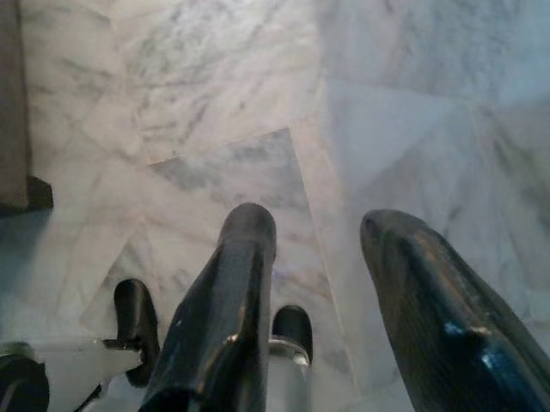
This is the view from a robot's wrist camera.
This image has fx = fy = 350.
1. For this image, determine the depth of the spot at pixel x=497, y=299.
Roughly 2.8 inches
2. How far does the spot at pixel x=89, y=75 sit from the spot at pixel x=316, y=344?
Roughly 28.0 inches
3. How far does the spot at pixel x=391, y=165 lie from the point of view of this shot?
Roughly 25.2 inches
